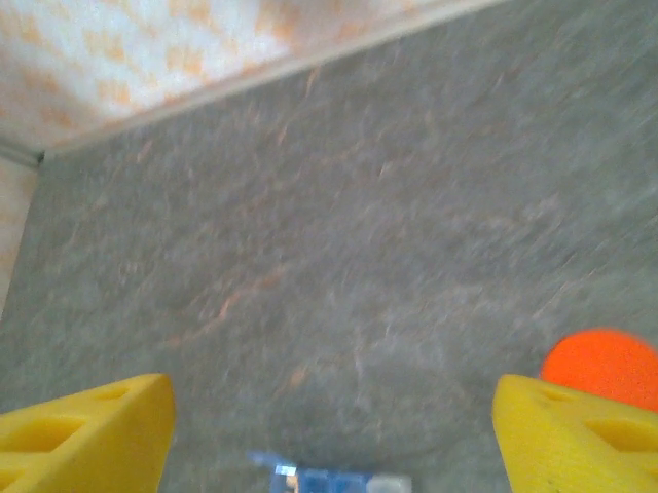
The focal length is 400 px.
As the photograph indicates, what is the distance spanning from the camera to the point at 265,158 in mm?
456

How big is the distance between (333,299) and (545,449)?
29.8 centimetres

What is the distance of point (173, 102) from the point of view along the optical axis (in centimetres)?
57.9

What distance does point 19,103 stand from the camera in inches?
24.15

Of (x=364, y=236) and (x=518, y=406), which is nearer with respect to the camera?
(x=518, y=406)

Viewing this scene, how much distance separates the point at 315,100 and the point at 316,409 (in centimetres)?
32.0

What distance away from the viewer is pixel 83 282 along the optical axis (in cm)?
54.7

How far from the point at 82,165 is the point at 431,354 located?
60.9cm

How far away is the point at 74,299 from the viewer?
54.6cm

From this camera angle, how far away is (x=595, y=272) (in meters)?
0.281

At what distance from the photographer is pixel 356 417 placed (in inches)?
12.97

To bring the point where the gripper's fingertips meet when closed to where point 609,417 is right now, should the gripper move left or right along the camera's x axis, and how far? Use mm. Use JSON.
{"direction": "right", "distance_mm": 49}

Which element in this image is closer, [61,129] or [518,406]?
[518,406]

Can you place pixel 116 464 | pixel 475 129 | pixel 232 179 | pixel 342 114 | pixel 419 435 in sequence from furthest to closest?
pixel 232 179 → pixel 342 114 → pixel 475 129 → pixel 419 435 → pixel 116 464

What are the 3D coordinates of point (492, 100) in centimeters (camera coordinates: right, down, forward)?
(14.1, -12.6, 35.2)

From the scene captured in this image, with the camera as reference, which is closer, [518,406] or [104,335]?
[518,406]

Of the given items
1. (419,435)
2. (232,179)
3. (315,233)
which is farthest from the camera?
(232,179)

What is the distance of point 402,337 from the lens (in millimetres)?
331

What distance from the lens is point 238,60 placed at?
1.684 ft

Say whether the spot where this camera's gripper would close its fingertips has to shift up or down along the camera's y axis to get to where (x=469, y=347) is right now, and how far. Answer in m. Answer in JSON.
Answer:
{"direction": "down", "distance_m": 0.045}

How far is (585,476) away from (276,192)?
39.7 centimetres

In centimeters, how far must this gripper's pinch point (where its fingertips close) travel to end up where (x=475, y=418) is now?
24.1

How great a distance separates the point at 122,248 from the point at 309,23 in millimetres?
368

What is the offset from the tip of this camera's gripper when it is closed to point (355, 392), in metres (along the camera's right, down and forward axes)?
(0.018, 0.090, 0.242)

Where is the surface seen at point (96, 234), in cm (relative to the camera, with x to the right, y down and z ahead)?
(-33.6, -1.2, 56.5)

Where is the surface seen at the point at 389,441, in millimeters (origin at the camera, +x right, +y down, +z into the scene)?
(44, 155, 313)

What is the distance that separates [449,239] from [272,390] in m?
0.210
